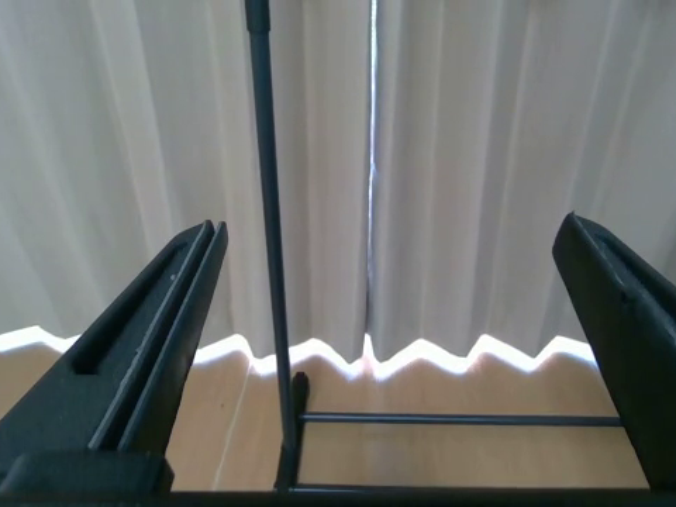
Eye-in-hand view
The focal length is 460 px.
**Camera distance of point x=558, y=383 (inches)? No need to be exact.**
39 inches, roughly.

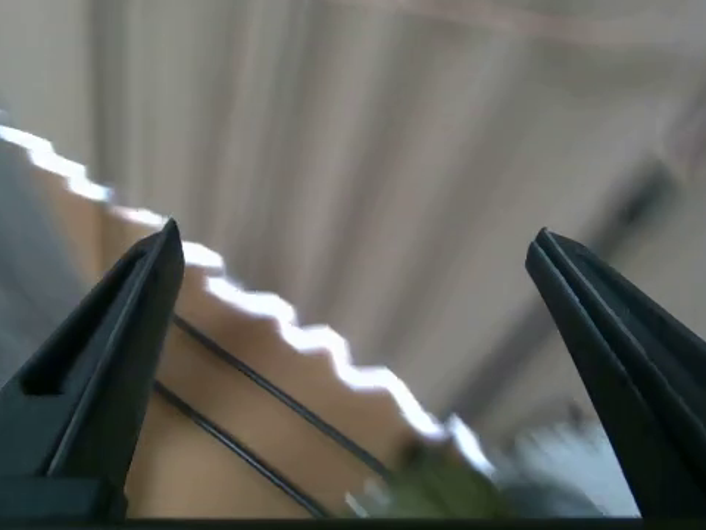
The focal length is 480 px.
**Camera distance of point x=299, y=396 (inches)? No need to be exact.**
41 inches, roughly.

